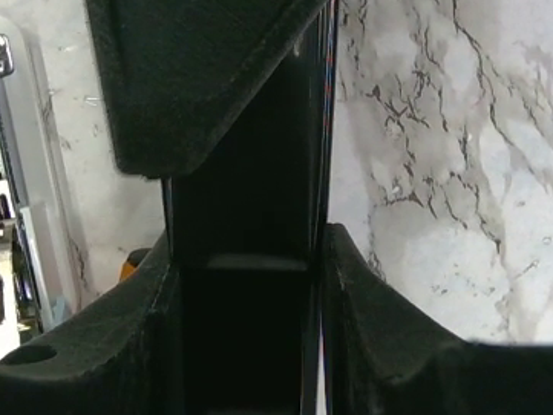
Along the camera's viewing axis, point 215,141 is 3.5in out.
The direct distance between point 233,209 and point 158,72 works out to 0.9in.
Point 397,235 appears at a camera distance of 8.9in.
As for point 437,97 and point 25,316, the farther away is point 437,97.
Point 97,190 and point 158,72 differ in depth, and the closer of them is point 158,72.
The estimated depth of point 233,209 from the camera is 3.6in.
